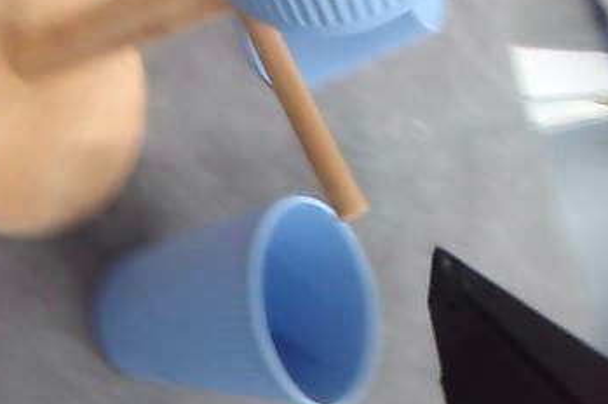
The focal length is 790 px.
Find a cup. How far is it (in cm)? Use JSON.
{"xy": [255, 305], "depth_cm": 29.1}
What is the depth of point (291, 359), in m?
0.35
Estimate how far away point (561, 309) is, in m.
0.79
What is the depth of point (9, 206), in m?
0.34
